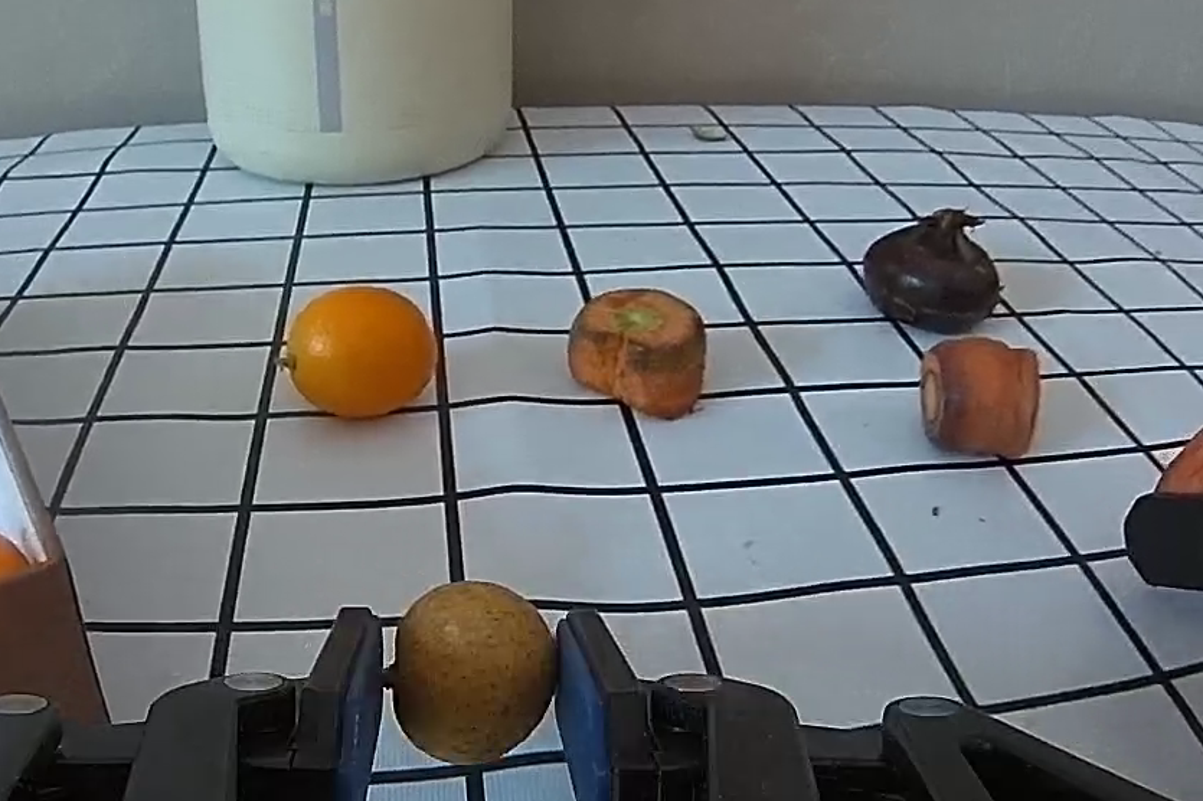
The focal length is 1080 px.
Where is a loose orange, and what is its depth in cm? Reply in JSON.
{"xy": [362, 352], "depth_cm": 26.6}
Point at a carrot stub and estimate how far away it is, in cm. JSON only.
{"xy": [638, 352], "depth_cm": 26.9}
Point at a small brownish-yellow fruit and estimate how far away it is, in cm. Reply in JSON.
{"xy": [474, 690], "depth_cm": 13.9}
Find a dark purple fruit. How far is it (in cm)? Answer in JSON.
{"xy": [931, 273], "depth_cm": 30.9}
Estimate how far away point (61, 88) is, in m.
0.533
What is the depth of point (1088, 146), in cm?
49.5
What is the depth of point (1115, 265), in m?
0.364
